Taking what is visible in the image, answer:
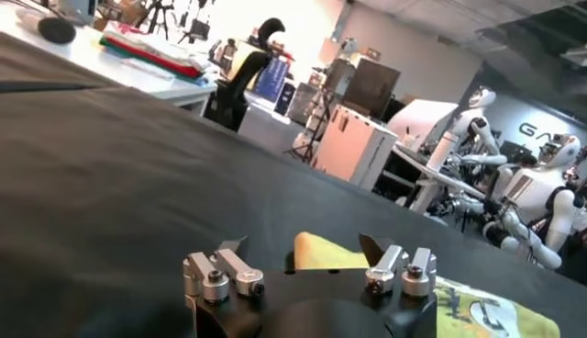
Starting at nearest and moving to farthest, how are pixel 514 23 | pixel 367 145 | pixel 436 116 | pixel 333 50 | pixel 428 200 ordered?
pixel 367 145
pixel 428 200
pixel 436 116
pixel 514 23
pixel 333 50

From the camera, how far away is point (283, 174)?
0.50 metres

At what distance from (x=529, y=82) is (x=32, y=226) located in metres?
9.05

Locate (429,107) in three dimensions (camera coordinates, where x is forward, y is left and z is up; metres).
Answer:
(2.641, -1.196, 0.552)

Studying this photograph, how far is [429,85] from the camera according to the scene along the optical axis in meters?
7.47

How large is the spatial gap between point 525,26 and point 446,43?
6.188 feet

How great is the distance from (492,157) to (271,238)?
9.323ft

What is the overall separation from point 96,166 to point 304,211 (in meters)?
0.24

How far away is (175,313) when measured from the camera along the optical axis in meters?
0.18

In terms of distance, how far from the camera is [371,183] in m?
1.28

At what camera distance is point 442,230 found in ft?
1.97

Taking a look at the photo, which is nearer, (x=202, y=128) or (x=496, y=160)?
(x=202, y=128)

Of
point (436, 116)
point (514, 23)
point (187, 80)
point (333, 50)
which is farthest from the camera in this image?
point (333, 50)

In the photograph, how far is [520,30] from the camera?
5.63 m

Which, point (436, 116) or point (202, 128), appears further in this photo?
point (436, 116)

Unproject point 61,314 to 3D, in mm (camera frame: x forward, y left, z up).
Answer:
(154, 119, -74)

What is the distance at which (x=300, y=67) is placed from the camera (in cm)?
766.2

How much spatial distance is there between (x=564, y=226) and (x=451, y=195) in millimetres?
645

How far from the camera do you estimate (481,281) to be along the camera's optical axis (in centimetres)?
44.3

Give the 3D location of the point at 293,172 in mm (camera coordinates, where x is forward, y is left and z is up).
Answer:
(529, 1, -4)

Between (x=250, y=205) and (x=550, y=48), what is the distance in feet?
25.16

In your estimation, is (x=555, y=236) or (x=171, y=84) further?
(x=555, y=236)

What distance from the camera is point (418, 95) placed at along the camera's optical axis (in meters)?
7.53
